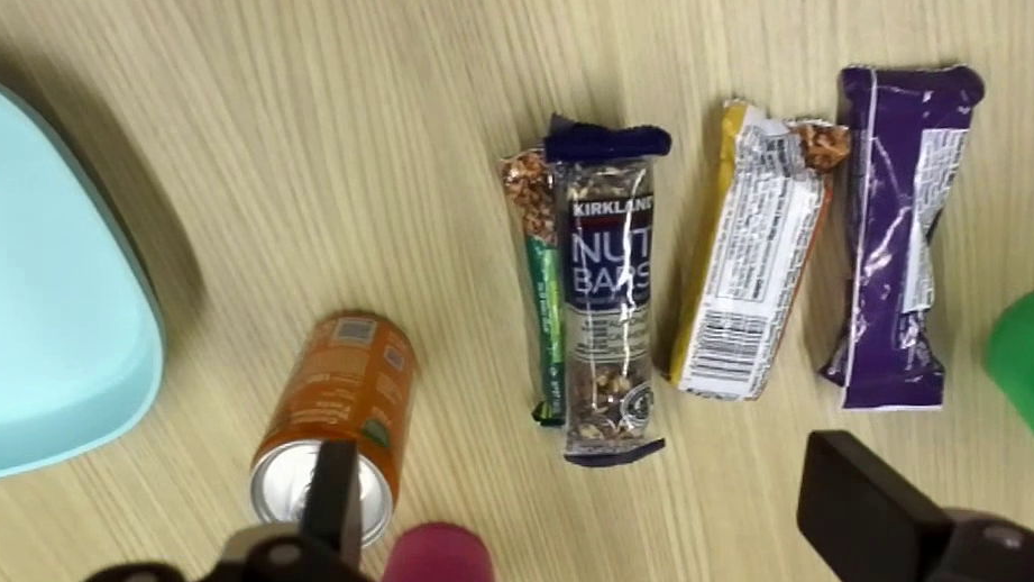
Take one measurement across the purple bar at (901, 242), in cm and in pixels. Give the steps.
Real size ≈ 13.6 cm
Edges: (890, 410), (913, 68)
Apparent size = √((913 - 890)² + (410 - 68)²) = 343 px
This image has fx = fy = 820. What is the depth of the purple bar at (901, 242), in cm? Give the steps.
Depth = focal length × real size / apparent size = 820 × 13.6 / 343 = 32.5 cm
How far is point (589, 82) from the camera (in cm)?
32.1
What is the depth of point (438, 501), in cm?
42.8
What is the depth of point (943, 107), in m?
0.30
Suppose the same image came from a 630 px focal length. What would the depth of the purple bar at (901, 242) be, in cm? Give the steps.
Depth = focal length × real size / apparent size = 630 × 13.6 / 343 = 25.0 cm
